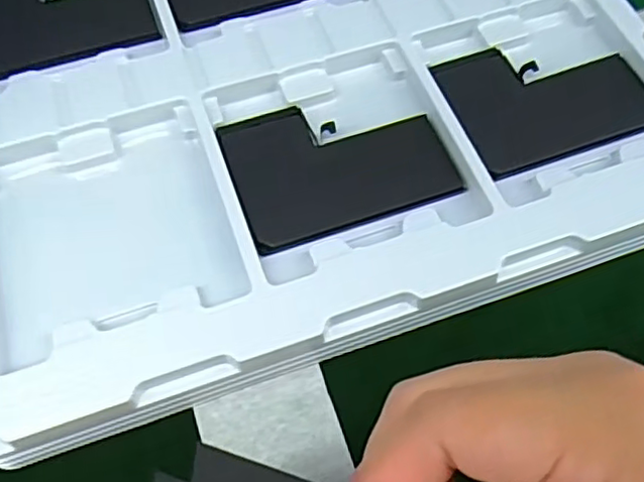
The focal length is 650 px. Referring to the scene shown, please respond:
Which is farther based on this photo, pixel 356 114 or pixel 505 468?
pixel 356 114

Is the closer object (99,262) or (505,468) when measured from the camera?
(505,468)

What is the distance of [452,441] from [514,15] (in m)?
0.245

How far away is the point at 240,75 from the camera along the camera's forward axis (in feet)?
0.979

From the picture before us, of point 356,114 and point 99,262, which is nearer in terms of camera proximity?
point 99,262

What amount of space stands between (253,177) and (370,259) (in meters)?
0.063

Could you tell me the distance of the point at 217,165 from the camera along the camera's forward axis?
10.82 inches

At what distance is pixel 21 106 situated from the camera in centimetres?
29.1

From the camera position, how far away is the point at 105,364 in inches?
9.24

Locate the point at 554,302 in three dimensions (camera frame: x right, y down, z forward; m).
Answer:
(0.096, 0.025, 0.270)

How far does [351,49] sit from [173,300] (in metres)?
0.145

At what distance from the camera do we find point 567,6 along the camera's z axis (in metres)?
0.327

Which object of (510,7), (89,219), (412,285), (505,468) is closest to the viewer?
(505,468)

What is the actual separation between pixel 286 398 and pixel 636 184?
0.167 m

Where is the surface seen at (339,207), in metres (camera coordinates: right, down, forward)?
(0.007, -0.014, 0.274)

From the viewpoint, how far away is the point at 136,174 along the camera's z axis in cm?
28.4

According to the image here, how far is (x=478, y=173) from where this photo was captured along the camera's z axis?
0.268m

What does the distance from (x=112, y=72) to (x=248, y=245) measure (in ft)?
0.374

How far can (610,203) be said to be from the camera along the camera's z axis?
0.263m

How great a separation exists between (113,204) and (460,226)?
0.145 meters

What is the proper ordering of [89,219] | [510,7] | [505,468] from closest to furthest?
[505,468] < [89,219] < [510,7]

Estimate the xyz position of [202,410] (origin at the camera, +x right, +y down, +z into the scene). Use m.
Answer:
(-0.046, 0.065, 0.251)

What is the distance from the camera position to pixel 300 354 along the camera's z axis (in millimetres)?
242
